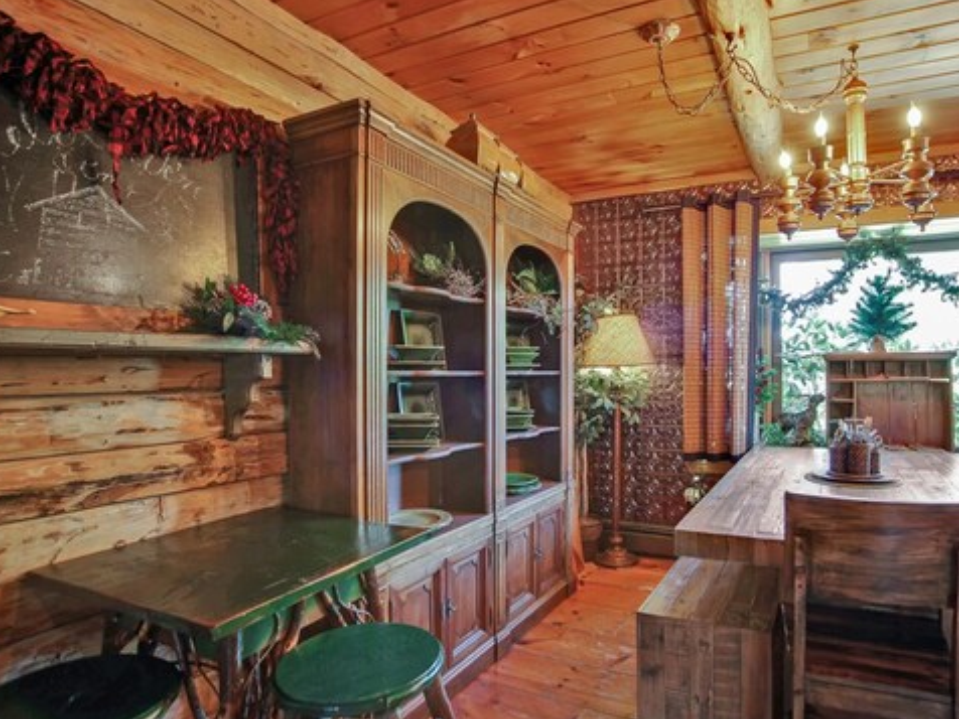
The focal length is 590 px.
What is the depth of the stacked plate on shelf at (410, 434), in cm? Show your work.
Edges: (387, 432), (441, 432)
True span ≈ 21.2 cm
Span in pixels = 441 - 387 = 54 px
Depth = focal length · true span / span in pixels = 590 · 21.2 / 54 = 231.6 cm
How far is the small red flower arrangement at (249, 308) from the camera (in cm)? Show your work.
Edges: (181, 313), (316, 332)
True span ≈ 39.6 cm
Span in pixels = √((316 - 181)² + (332 - 313)²) = 136 px
Depth = focal length · true span / span in pixels = 590 · 39.6 / 136 = 171.8 cm
